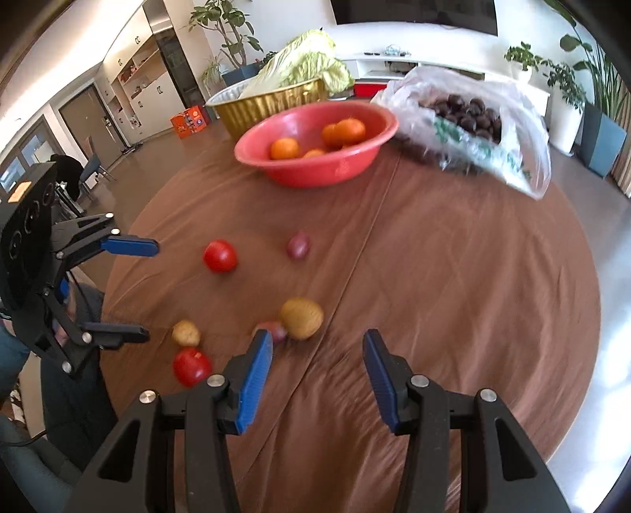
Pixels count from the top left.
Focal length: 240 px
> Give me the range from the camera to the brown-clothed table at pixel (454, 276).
16.7 cm
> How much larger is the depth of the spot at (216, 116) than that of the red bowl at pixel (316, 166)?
213.4 cm
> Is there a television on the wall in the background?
Yes, a dark screen is mounted on the far wall.
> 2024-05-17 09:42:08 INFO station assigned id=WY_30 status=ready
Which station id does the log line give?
WY_30
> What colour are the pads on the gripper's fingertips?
Blue
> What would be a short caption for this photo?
Robot grippers over a table of produce
